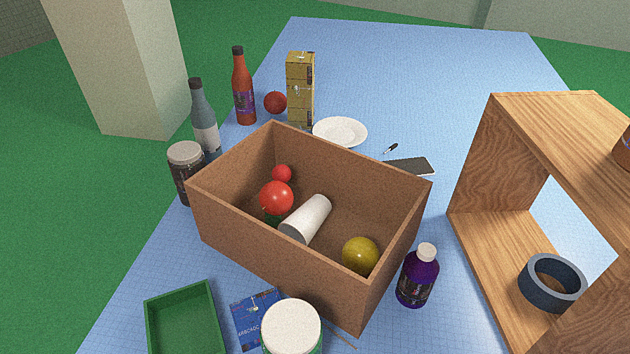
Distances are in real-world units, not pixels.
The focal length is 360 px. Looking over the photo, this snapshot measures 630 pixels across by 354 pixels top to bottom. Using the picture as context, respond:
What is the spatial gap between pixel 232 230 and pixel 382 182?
1.011ft

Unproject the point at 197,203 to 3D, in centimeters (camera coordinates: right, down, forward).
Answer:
(-22.0, 4.9, 67.5)

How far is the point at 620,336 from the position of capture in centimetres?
50.7

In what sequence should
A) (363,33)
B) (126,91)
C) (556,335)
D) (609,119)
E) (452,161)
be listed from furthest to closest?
(126,91) → (363,33) → (452,161) → (609,119) → (556,335)

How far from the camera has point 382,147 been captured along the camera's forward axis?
1.026 meters

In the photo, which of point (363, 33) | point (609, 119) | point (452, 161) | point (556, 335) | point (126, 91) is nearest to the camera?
point (556, 335)

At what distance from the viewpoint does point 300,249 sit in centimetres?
55.7

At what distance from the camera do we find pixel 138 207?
5.647 feet

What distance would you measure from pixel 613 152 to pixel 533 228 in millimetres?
341

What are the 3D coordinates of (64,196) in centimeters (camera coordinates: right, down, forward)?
(-123.0, 9.5, 177.1)

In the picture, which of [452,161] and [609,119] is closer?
[609,119]

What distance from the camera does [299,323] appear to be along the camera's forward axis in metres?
0.502

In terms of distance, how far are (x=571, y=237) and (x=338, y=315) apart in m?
0.563

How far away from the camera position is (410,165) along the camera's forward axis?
95.7 cm

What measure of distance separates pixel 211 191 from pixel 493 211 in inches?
24.68

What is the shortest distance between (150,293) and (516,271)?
70.6 cm

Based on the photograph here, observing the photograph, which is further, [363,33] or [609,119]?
[363,33]

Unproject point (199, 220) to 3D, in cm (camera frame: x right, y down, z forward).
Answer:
(-22.9, 8.6, 71.5)

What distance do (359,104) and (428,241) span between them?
22.76 inches

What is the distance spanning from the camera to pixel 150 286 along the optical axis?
0.691 m

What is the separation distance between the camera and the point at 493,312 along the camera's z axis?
0.649 metres

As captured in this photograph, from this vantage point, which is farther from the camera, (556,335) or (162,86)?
(162,86)

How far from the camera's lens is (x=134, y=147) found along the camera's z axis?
2.071 m
